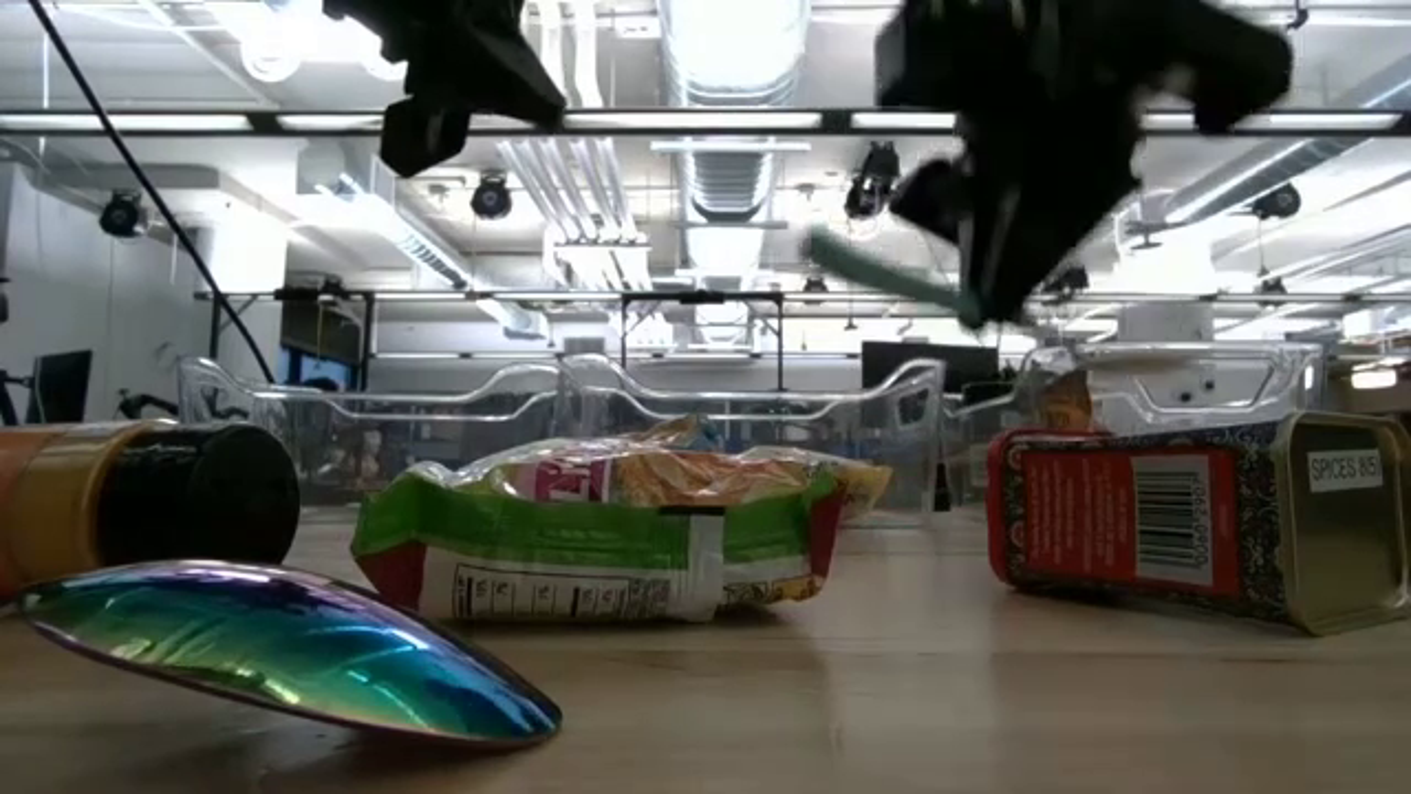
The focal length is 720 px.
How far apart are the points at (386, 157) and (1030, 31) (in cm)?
37.2
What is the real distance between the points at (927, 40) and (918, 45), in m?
0.004
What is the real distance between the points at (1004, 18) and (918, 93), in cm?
5.1
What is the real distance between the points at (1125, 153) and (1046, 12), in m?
0.069
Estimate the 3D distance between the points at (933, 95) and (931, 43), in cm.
3.9
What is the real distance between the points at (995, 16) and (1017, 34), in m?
0.022
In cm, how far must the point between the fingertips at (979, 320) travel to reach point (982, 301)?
1.1
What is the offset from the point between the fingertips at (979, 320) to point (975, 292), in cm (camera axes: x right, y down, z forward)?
0.0, -1.3, 0.5
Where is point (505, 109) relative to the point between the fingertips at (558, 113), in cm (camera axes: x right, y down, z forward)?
-3.0, -0.1, -0.3
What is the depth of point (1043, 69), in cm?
29.4
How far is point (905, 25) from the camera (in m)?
0.301
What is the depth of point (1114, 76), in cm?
27.4
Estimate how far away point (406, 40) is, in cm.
42.0
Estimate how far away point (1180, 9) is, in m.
0.230
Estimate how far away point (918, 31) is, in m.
0.295
